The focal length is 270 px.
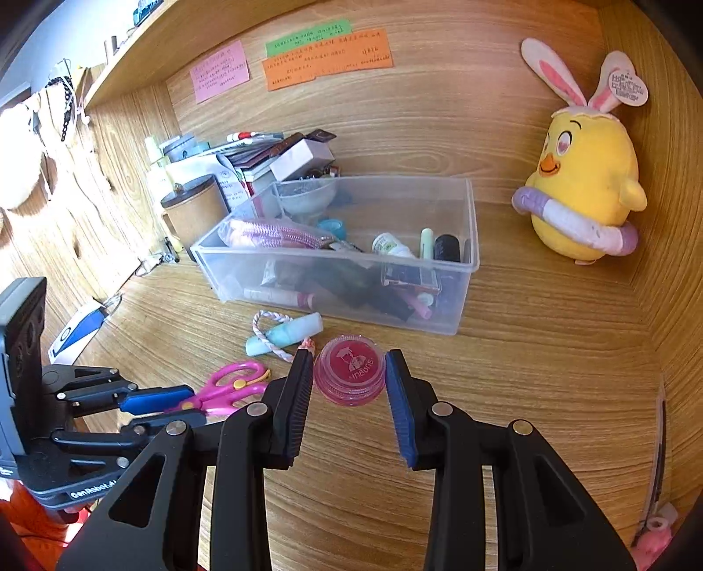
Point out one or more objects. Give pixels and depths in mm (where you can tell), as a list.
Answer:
- desk (527, 396): 151 mm
- clear box (465, 264)
- small pink jar (349, 373): 117 mm
- yellow chick (584, 193)

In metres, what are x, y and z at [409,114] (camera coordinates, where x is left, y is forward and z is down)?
(-0.089, 0.315, -0.249)

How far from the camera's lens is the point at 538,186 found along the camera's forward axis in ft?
0.730

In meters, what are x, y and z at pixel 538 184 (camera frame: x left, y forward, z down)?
(-0.208, 0.223, -0.116)

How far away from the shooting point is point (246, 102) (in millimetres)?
373

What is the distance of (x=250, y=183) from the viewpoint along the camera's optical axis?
1.197 feet

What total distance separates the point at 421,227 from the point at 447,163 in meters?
0.126

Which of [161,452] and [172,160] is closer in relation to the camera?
[161,452]

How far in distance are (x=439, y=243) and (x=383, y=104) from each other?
23.1 cm

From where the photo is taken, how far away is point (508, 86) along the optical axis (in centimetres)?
22.9

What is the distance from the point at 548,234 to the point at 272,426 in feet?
0.975

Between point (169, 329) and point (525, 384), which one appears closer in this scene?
point (525, 384)

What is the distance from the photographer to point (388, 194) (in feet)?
0.985

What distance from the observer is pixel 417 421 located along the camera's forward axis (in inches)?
2.86

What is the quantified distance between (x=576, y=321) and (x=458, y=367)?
0.130 metres

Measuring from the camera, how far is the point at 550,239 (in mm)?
225

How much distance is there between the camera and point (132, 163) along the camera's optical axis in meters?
0.362

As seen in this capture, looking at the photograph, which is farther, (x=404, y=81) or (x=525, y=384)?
(x=404, y=81)
